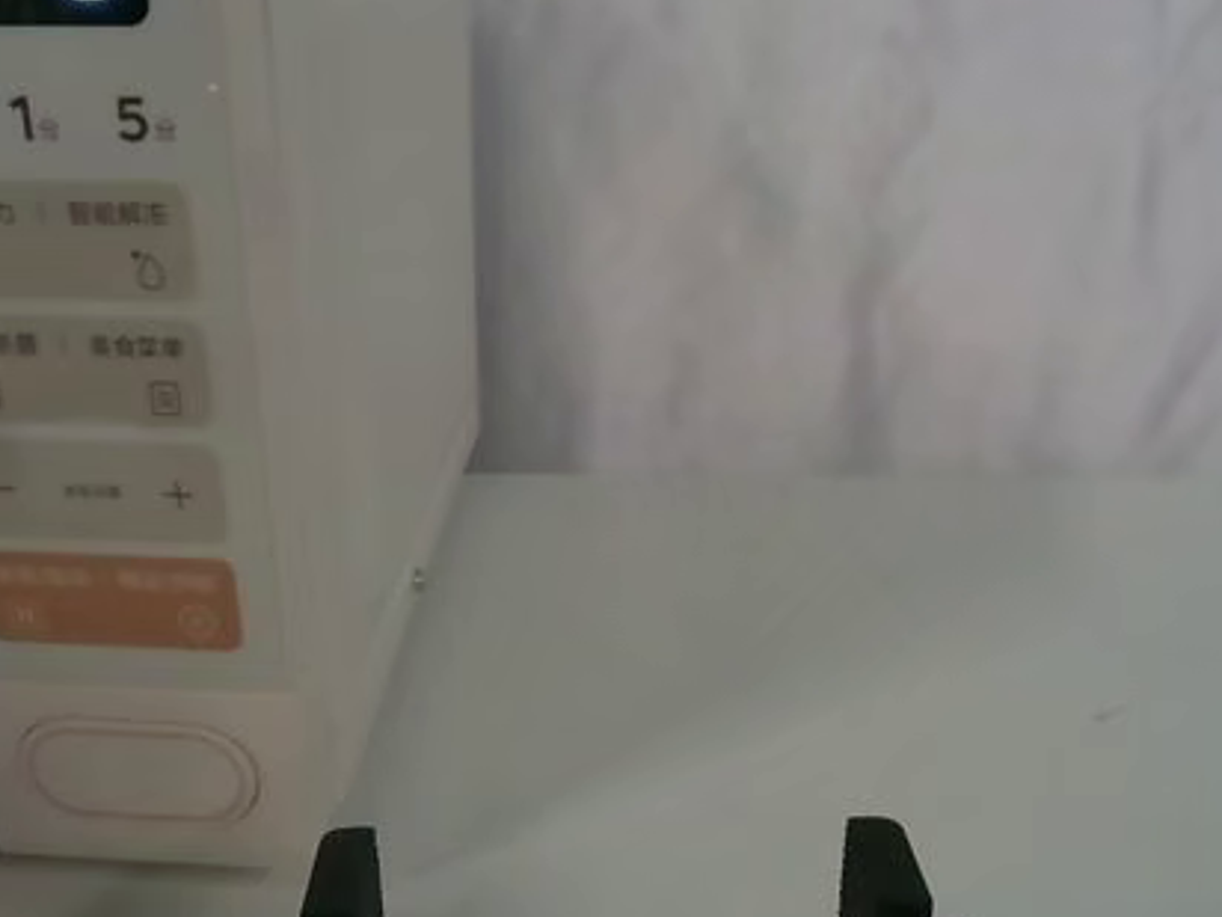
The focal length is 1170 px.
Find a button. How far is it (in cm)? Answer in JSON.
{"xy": [143, 773], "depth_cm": 27.3}
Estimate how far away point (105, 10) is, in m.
0.20
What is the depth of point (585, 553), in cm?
46.2
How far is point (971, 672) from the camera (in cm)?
38.7
